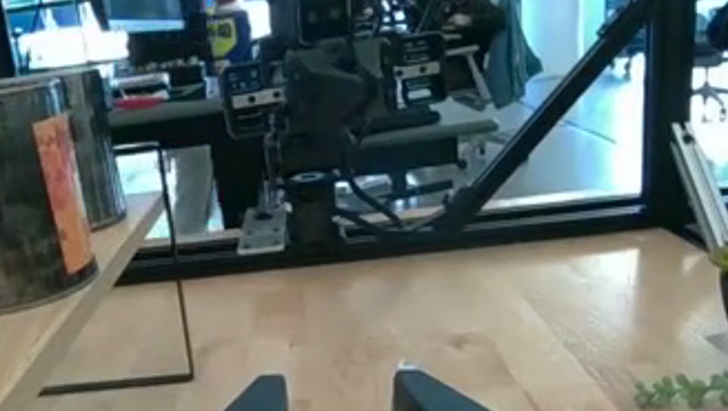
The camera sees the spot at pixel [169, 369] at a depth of 54 cm.
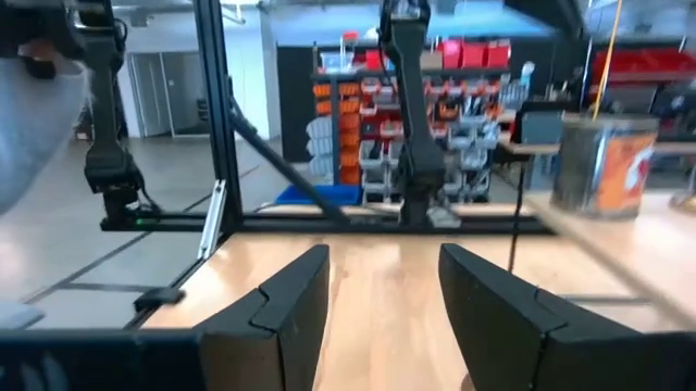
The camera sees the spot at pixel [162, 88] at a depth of 474 cm.
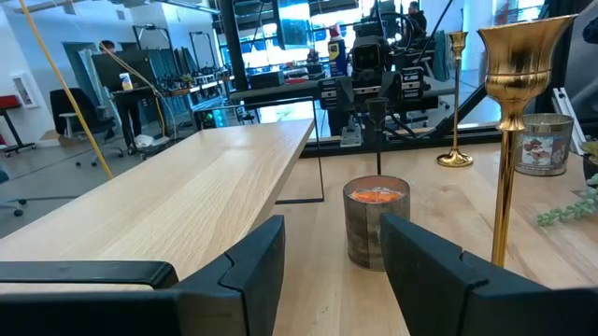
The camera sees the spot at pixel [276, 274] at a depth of 9 cm.
